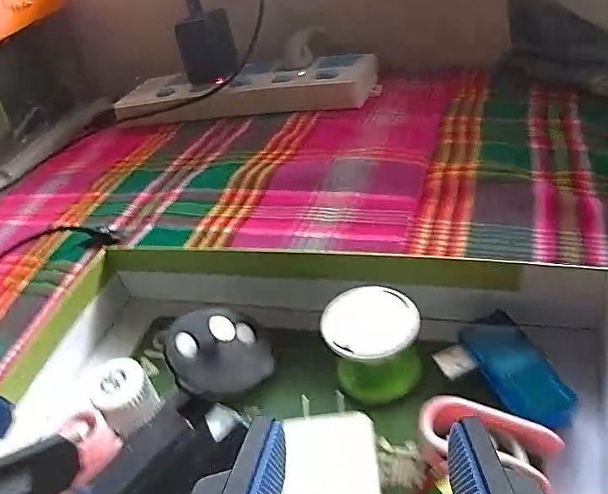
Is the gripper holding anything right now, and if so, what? The gripper doesn't appear to be holding anything; its fingers are open.
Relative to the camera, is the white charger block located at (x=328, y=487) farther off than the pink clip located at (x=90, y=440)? no
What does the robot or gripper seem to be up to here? It seems to be reaching into a shallow box of small items, perhaps to pick one up or put one away.
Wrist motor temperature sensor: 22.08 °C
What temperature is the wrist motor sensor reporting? The wrist motor sensor reports 22.08 °C.
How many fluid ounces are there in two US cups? 16 fluid ounces
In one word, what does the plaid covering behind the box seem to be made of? Fabric
